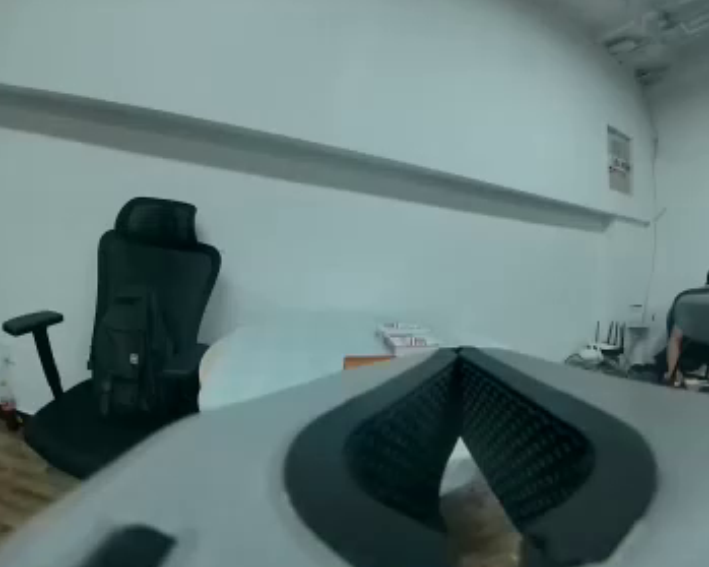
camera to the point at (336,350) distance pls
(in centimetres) Its depth is about 105.0 centimetres.
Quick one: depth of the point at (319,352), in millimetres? Its depth is about 1026 millimetres.
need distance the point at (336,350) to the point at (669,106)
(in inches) About 142.2 inches.
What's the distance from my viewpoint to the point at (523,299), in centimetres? I'd say 181.3 centimetres.
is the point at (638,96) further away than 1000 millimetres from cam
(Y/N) Y
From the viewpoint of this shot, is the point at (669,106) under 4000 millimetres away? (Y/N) Y
